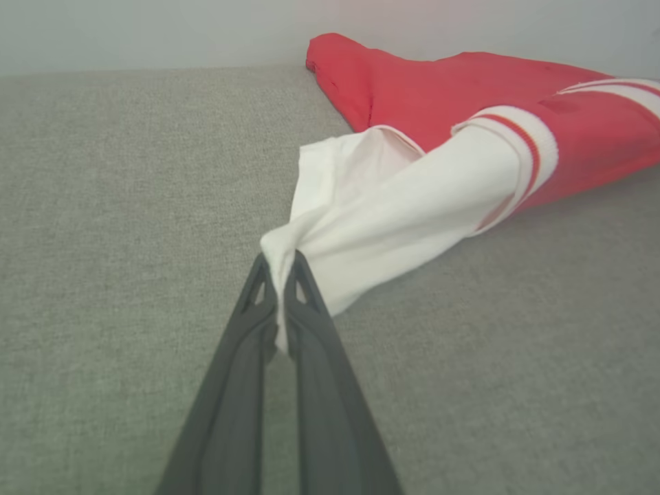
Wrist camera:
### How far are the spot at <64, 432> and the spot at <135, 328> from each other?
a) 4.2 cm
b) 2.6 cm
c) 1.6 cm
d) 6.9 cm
a

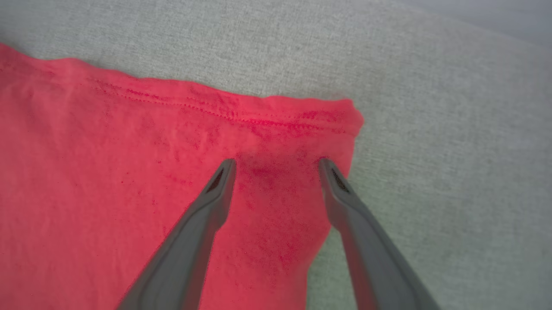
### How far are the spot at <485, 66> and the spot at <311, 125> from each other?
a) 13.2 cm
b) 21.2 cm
a

